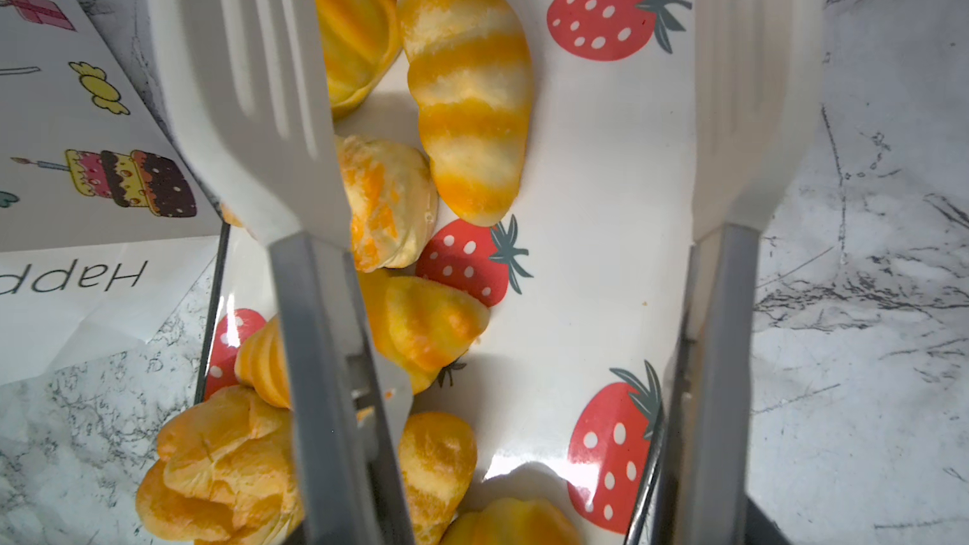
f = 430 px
From the jaws, the croissant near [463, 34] is off to the left as seen in the photo.
Along the image's vertical axis, the strawberry-print tray near [577, 269] is displaced from the croissant in this direction: down.
As seen in the photo, from the strawberry-print tray near [577, 269] the gripper is off to the left.
